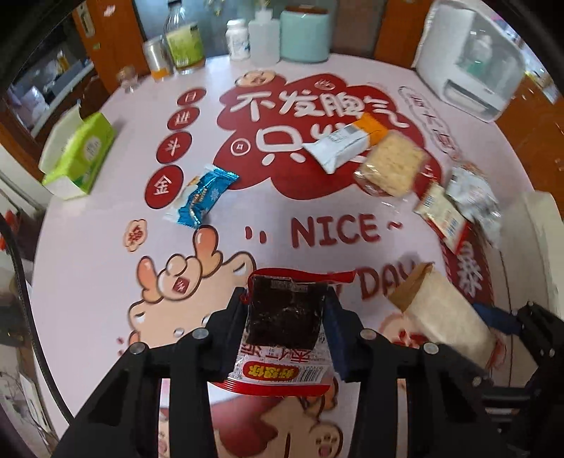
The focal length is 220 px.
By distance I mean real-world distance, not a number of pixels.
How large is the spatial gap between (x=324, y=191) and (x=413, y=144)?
0.141 meters

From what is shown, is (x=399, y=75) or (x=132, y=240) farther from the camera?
(x=399, y=75)

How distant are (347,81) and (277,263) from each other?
36.8cm

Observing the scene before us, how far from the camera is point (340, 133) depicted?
0.234m

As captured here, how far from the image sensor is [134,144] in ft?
0.856

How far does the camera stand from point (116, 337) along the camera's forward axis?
16.6cm

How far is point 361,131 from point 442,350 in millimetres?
255

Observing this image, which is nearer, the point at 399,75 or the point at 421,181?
the point at 421,181

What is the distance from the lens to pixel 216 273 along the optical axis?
0.636ft

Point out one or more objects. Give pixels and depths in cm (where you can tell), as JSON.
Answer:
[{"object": "dark window", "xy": [285, 317]}, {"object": "blue candy packet", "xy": [200, 197], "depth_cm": 19.4}, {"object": "green tissue box", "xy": [77, 151]}, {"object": "mint canister", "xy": [304, 31]}, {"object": "white appliance", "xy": [472, 59]}]

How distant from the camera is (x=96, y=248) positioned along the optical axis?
20.1 cm

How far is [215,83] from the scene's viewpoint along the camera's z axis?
313 millimetres

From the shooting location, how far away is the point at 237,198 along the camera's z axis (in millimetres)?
222

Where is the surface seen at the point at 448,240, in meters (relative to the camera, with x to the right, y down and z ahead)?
(0.194, 0.002, 0.196)

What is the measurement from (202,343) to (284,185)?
187mm

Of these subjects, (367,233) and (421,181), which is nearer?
(367,233)

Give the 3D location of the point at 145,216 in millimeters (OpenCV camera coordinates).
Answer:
(-157, -26, 215)

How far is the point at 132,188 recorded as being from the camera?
230 mm
